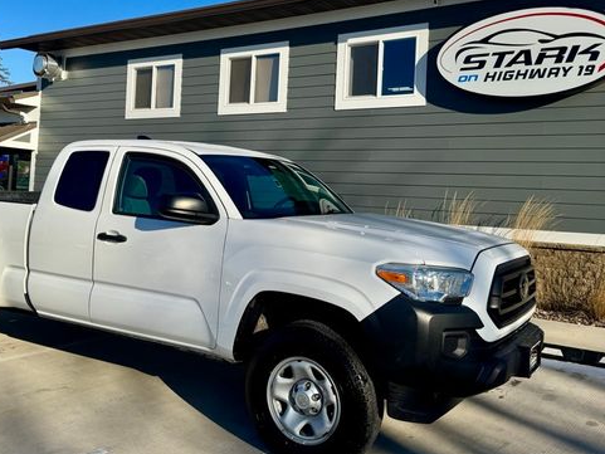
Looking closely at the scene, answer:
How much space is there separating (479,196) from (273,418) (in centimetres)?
657

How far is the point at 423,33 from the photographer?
9516 mm

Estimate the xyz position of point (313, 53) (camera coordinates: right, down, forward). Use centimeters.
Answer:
(20, -309, 1051)

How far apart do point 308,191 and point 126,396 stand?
2060mm

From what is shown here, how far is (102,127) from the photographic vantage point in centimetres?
1332

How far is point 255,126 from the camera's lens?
11.2 meters

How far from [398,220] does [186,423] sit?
198cm

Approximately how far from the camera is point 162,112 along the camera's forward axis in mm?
12393

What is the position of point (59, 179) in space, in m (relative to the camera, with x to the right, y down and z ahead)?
(-1.88, -0.37, 4.57)

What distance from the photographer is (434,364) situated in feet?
10.1

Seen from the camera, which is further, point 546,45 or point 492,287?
point 546,45

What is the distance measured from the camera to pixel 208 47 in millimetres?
11679

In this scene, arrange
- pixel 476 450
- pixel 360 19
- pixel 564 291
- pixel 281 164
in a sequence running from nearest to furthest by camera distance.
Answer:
pixel 476 450 < pixel 281 164 < pixel 564 291 < pixel 360 19

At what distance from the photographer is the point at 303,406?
3378mm

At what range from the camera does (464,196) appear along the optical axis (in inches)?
364

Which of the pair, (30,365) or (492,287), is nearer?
(492,287)

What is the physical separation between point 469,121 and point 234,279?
659cm

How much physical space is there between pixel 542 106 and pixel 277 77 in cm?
471

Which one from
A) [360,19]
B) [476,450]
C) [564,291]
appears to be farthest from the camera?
[360,19]

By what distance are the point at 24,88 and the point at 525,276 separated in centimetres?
1816

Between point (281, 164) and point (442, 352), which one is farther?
point (281, 164)

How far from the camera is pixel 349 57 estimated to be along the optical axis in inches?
403

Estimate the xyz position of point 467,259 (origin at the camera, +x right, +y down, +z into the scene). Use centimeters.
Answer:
(91, 18, 336)
